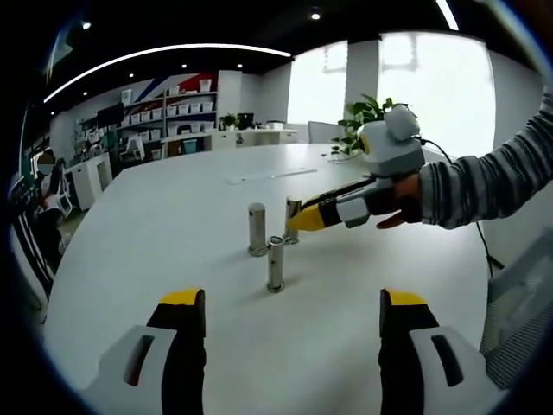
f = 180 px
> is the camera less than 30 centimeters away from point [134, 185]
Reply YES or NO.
NO
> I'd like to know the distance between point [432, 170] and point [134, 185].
roughly 72 centimeters
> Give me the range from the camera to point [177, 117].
Looks like 379 centimeters.
